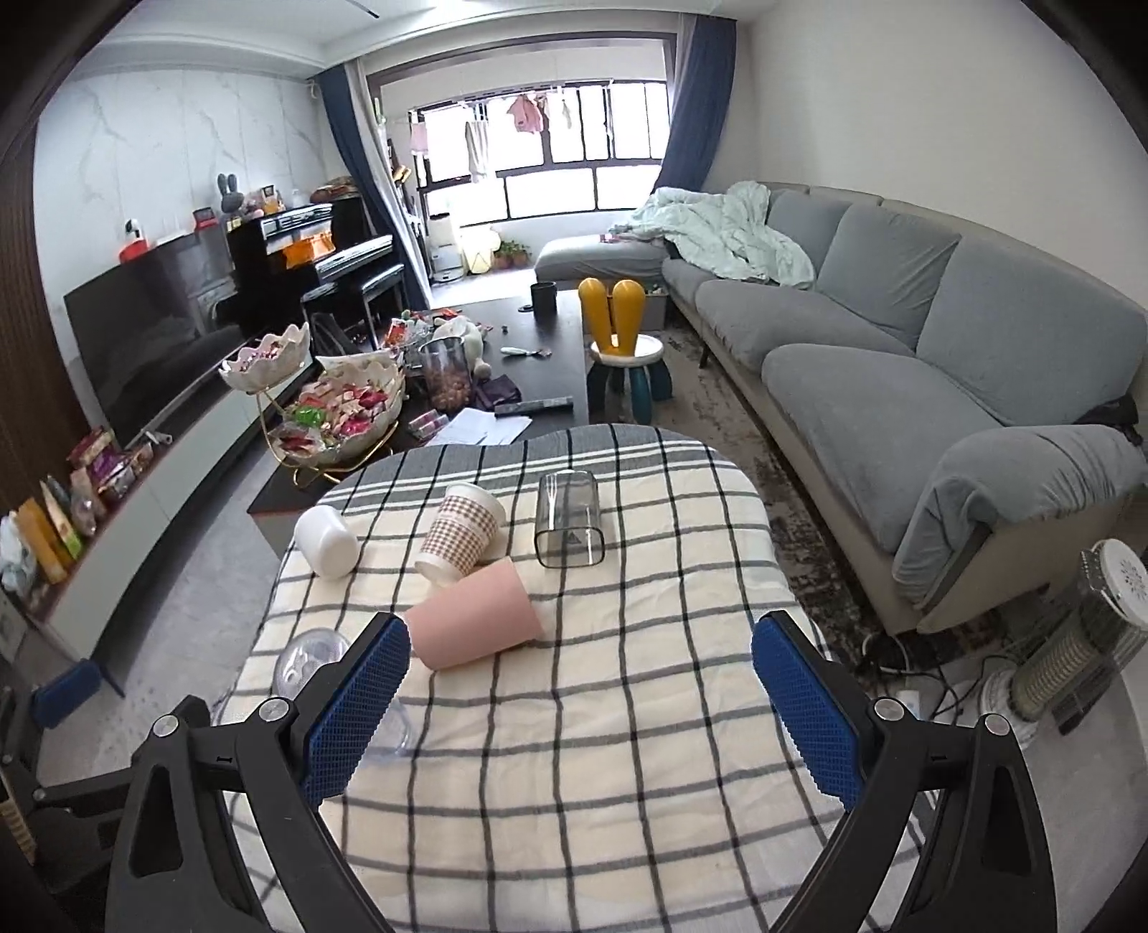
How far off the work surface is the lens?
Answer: 33.7 centimeters
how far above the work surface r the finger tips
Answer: 22.6 centimeters
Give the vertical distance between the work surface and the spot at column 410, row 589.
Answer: 0.0 centimeters
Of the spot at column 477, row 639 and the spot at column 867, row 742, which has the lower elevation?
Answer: the spot at column 477, row 639
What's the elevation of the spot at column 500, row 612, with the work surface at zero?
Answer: 5.5 centimeters
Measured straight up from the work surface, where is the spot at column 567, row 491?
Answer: 5.4 centimeters
